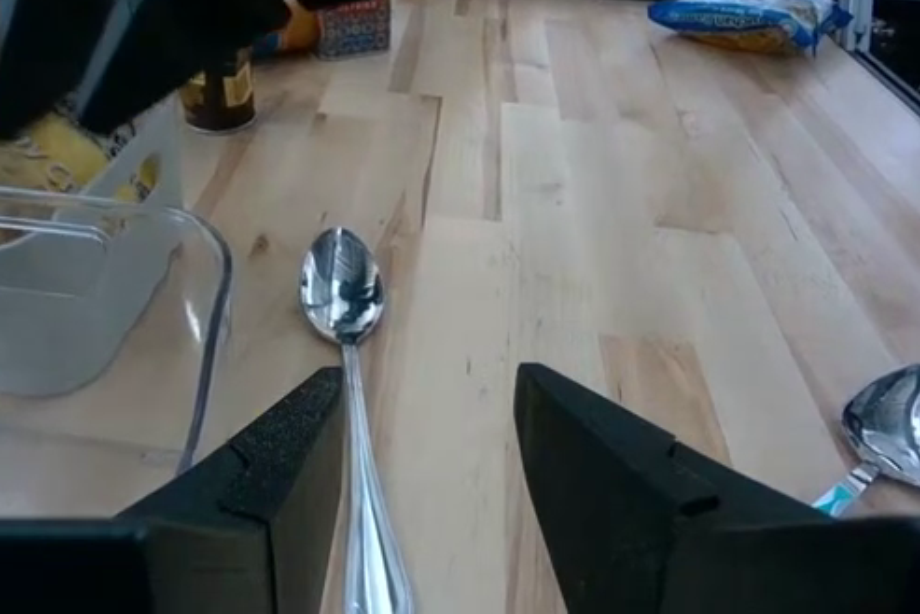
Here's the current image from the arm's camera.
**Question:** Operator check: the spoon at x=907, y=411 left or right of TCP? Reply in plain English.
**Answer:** I'd say right.

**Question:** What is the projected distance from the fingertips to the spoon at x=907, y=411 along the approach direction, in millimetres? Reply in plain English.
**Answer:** 101 millimetres or so.

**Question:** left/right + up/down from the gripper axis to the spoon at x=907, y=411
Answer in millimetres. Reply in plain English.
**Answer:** Shift 191 millimetres to the right and 68 millimetres down.

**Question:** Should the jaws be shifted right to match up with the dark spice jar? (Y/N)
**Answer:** N

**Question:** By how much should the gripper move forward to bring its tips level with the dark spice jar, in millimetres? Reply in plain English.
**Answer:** 315 millimetres more.

